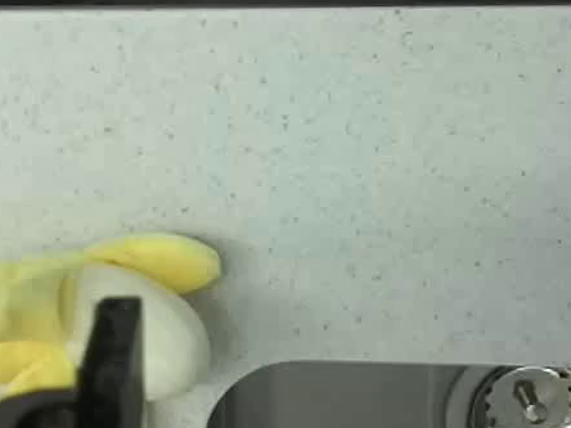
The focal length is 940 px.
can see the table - yes
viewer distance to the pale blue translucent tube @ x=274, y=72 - can't see any pale blue translucent tube
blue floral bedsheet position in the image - not in the image
